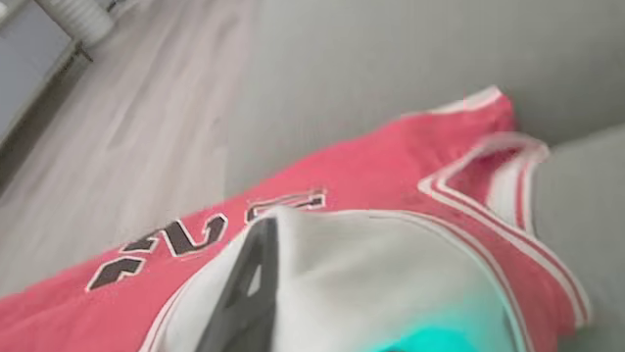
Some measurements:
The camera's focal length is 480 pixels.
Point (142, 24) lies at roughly 112.2 inches from the camera.
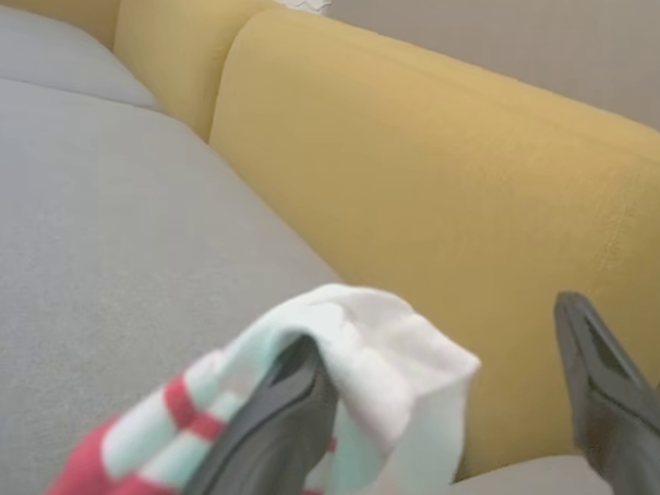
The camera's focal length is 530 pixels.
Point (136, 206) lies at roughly 29.2 inches from the camera.
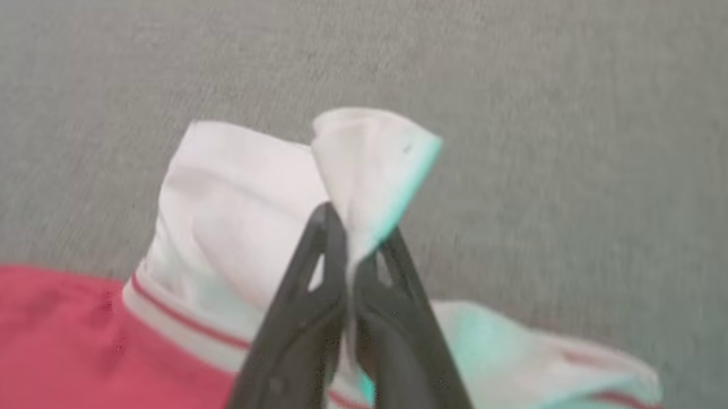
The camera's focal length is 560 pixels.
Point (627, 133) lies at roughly 7.1 inches from the camera.
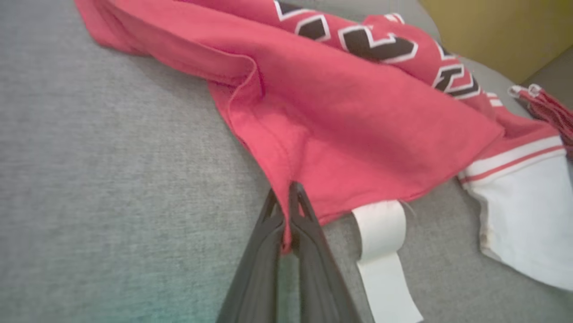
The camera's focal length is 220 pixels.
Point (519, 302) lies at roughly 5.5 inches from the camera.
